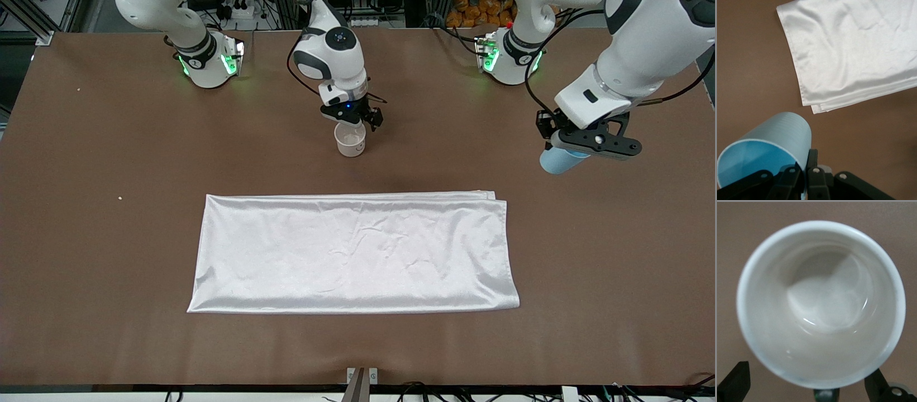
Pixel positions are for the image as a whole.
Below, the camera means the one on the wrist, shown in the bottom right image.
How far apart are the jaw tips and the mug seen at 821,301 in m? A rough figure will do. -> Roughly 0.06 m.
